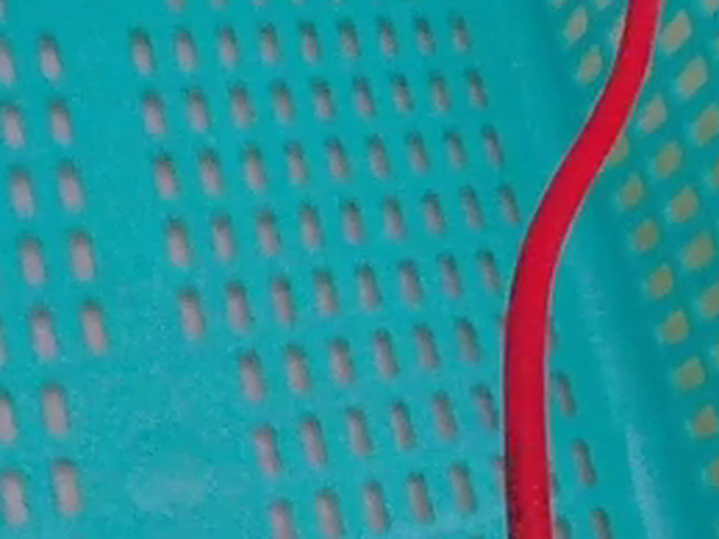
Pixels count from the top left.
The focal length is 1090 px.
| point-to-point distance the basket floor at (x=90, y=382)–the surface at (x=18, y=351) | 1.4cm |
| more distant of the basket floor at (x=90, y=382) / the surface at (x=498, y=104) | the surface at (x=498, y=104) |
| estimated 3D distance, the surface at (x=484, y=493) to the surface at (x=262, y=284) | 6.1cm |
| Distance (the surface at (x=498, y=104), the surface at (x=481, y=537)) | 10.1cm |
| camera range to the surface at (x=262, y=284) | 22.7cm |
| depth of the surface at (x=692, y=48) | 20.9cm |
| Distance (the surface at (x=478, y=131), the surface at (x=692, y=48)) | 5.7cm |
